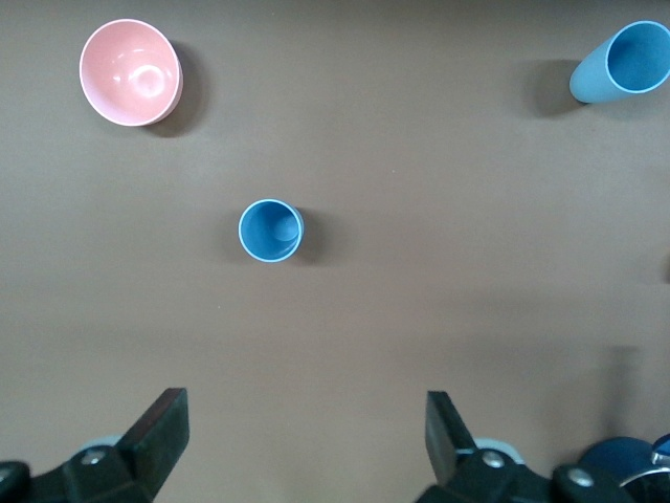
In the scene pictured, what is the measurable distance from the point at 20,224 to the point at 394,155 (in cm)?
58.6

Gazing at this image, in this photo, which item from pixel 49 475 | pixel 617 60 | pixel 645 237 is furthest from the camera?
pixel 645 237

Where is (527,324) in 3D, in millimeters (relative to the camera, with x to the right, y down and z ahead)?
(289, 109, 616)

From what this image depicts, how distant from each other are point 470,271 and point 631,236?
0.24 meters

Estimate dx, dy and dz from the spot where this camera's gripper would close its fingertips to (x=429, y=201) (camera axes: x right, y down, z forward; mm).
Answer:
(146, -135, 432)

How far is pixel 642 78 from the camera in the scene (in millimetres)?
517

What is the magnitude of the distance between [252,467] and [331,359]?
23.4cm

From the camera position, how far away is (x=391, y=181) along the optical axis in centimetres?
59.4

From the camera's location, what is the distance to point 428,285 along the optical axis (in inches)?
24.16

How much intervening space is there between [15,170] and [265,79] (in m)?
0.41

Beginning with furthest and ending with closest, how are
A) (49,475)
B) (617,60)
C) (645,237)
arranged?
1. (645,237)
2. (617,60)
3. (49,475)

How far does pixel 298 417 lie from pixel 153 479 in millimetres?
569

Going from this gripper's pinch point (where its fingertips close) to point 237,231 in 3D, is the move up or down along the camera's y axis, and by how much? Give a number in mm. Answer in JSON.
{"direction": "up", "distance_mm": 93}

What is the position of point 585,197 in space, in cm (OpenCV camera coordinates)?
(36.1, -8.1, 58.5)

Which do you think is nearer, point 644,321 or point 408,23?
point 408,23

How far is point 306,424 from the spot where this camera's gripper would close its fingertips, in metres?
0.54

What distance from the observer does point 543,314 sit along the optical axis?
61.3 centimetres

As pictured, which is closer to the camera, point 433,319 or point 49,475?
point 49,475

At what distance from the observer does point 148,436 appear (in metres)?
0.12

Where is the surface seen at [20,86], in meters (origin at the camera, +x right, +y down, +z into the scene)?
(-0.470, -0.247, 0.595)

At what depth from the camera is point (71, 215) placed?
24.42 inches

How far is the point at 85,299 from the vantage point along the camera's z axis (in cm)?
63.9

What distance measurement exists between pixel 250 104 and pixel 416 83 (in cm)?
23.9

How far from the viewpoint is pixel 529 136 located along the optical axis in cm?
57.7

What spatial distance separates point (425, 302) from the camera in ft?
2.03

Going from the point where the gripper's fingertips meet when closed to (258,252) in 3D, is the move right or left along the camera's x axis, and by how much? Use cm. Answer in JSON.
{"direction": "left", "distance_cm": 9.2}

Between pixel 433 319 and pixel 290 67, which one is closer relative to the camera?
pixel 290 67
